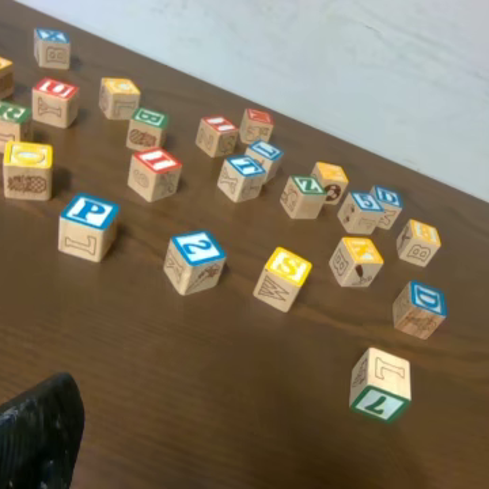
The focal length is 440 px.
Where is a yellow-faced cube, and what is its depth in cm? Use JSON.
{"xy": [287, 269], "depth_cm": 31.9}
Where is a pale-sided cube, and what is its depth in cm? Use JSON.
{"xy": [196, 253], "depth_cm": 29.8}
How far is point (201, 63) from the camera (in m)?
0.582
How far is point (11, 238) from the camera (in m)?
0.293
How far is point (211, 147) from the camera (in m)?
0.451
